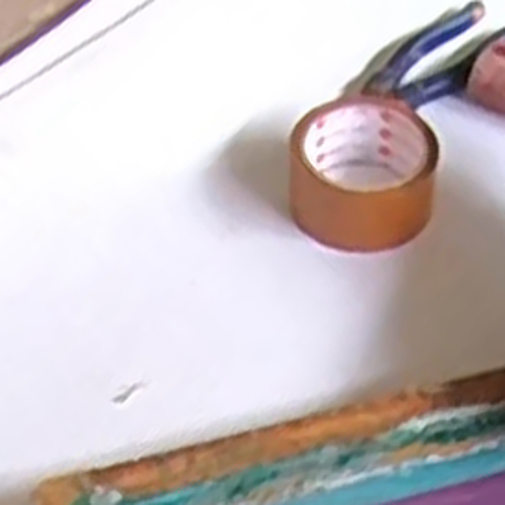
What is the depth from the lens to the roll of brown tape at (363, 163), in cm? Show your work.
Opposite edges: (363, 93), (363, 253)
True size across the view ≈ 10.7 cm
Size in the image = 253 − 93 = 160 px
Focal length ≈ 1240 px
Distance = focal length × true size ÷ size in the image = 1240 × 10.7 ÷ 160 = 82.9 cm
